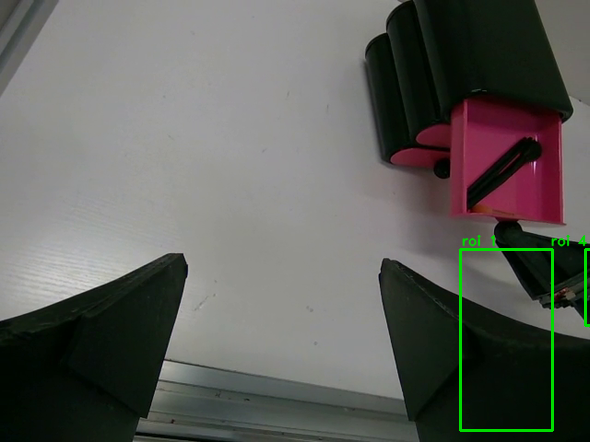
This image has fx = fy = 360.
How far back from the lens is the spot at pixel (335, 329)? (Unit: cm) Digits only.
44.2
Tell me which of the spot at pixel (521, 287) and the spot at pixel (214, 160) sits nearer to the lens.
spot at pixel (214, 160)
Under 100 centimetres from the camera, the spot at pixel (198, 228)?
yes
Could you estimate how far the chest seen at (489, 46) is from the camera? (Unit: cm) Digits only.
42.0
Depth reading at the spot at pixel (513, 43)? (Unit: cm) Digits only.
44.1
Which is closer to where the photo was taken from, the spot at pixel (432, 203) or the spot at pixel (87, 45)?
spot at pixel (87, 45)
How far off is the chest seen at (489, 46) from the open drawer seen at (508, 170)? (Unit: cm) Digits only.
15.1
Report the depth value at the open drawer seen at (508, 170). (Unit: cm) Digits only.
45.6
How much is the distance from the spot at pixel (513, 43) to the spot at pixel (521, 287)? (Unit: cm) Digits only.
36.6
